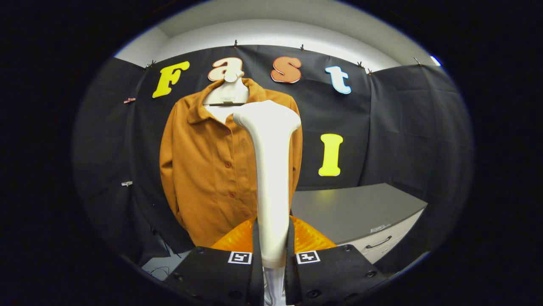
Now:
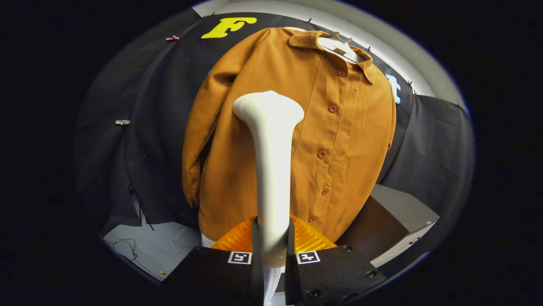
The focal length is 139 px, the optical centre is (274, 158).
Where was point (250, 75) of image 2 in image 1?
[177, 159]
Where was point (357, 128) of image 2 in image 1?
[252, 167]
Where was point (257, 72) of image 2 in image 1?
[180, 155]
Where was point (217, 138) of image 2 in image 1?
[179, 196]
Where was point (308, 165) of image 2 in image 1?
[227, 200]
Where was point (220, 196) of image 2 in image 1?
[194, 223]
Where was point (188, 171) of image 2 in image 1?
[176, 212]
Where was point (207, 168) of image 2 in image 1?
[182, 211]
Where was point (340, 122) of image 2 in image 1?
[236, 169]
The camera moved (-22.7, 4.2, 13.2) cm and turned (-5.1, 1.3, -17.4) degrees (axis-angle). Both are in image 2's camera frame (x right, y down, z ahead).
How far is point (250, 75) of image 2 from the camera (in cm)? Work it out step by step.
In image 1: (177, 159)
Lens distortion: too large to triangulate
Depth ≈ 18.3 cm
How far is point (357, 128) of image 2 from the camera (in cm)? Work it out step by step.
In image 1: (252, 167)
Lens distortion: too large to triangulate
Depth ≈ 22.9 cm
